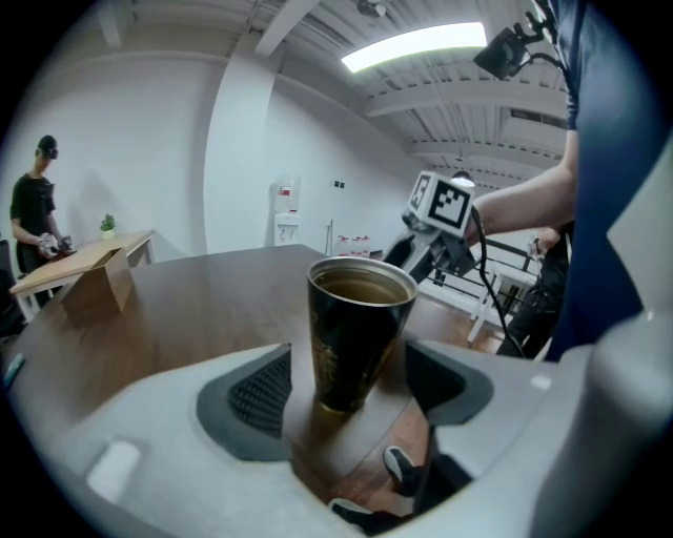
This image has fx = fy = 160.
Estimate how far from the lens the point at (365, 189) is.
2.67 m
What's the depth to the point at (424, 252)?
0.19 m
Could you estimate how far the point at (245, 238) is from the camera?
1.52 m
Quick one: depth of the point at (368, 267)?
0.14 m
